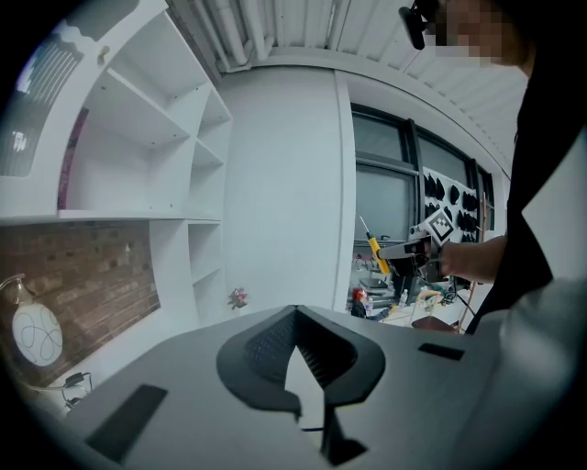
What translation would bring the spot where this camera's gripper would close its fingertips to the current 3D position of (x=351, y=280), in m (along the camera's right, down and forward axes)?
(0.703, 0.508, 1.457)

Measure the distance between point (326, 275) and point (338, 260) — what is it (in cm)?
14.1

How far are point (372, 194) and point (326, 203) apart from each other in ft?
2.27

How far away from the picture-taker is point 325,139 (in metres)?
0.88

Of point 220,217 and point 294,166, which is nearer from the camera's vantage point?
point 220,217

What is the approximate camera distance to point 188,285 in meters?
0.47

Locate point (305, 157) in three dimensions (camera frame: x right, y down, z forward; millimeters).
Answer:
(86, -537, 884)

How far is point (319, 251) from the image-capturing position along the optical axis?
934 millimetres

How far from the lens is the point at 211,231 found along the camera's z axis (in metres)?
0.73

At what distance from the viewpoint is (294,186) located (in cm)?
89.6

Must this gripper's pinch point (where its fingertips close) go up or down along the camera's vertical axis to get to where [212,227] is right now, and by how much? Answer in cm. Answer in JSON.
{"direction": "up", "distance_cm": 9.6}

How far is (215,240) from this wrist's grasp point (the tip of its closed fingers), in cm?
76.9

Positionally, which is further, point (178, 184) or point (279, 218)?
point (279, 218)

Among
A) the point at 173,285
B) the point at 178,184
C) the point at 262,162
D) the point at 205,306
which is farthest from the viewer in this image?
the point at 262,162

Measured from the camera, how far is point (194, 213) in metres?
0.50

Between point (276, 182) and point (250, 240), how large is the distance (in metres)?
0.43

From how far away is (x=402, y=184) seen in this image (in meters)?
1.24

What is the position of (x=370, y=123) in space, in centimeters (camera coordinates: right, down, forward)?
(89.5, -130.2, 123.2)

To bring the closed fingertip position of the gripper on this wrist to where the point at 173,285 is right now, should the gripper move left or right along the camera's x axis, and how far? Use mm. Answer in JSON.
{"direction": "left", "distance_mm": 525}

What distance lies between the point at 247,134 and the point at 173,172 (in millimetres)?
684

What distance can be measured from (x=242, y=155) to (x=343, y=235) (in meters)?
0.91

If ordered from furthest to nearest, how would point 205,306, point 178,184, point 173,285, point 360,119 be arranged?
point 360,119
point 205,306
point 173,285
point 178,184

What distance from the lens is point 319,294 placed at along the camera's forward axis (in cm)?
95.9

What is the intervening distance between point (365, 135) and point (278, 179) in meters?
1.22

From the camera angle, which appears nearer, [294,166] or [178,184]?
[178,184]

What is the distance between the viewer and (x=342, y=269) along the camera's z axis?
94.3cm

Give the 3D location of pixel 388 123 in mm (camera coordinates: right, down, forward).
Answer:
(1179, -1383, 1233)
